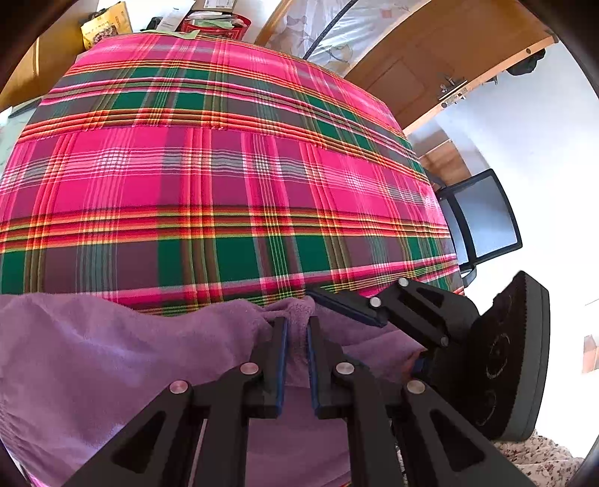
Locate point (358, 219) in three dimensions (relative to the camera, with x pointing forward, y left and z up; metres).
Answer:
(0.277, -0.078, 0.054)

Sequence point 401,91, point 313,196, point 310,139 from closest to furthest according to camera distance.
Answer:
point 313,196 < point 310,139 < point 401,91

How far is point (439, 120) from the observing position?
100.6 centimetres

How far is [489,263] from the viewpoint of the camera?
89.3 centimetres

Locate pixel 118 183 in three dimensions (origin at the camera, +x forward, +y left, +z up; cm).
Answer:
(14.3, 15.3, 6.8)

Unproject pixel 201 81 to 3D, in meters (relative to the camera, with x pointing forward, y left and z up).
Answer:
(0.216, 0.128, 0.244)

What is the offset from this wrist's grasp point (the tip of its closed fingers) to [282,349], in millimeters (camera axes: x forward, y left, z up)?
(-38, 6, -2)

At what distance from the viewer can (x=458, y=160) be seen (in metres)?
0.958

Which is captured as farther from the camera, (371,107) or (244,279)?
(371,107)

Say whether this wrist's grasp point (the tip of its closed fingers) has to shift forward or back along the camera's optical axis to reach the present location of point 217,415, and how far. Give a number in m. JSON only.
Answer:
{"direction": "back", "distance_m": 0.076}

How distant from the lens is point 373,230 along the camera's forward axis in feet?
0.935

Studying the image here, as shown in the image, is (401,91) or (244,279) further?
(401,91)

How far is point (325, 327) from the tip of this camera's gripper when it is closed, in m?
0.057

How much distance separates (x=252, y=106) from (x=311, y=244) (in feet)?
0.652

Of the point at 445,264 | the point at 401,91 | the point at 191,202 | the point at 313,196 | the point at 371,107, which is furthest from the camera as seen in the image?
the point at 401,91

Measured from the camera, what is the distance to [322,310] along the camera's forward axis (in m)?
0.178

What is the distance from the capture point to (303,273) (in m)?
0.214

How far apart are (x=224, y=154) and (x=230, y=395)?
0.697 feet

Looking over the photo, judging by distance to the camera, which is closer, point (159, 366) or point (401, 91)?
point (159, 366)

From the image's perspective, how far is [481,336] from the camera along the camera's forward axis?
10.5 centimetres

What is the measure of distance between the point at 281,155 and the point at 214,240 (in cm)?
13.3

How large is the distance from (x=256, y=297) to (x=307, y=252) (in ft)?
0.228

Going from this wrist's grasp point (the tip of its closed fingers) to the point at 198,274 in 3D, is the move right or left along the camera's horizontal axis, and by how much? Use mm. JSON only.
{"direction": "left", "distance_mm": 75}

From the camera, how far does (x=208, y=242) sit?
176mm

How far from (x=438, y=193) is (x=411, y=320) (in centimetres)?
120.3

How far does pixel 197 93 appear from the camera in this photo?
0.680 feet

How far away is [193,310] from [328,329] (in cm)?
10.7
